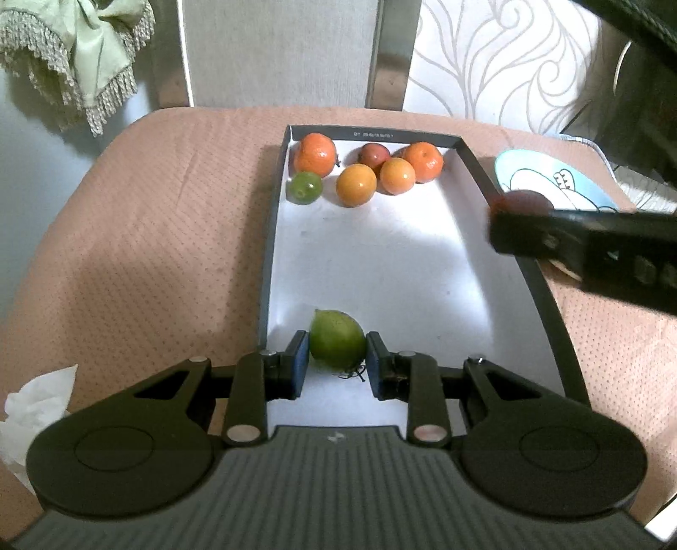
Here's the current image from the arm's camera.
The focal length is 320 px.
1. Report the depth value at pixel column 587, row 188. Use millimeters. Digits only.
303
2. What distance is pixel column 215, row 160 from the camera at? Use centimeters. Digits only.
30.2
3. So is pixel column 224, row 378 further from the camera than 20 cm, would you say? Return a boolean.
False
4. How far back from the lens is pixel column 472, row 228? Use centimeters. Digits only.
25.7
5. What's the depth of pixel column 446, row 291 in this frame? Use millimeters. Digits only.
215
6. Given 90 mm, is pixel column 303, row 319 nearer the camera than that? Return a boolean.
False
